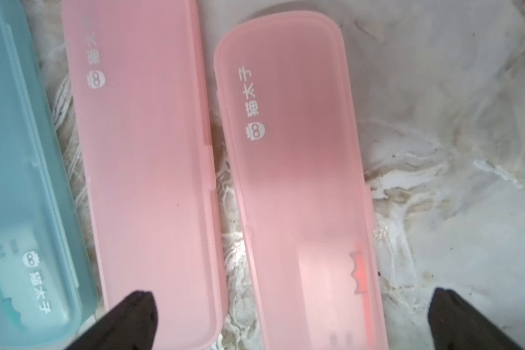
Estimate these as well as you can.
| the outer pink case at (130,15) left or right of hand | left |
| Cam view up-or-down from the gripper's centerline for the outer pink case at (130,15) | up |
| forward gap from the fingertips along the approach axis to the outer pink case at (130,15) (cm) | 12 |
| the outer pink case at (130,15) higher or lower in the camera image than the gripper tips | higher |
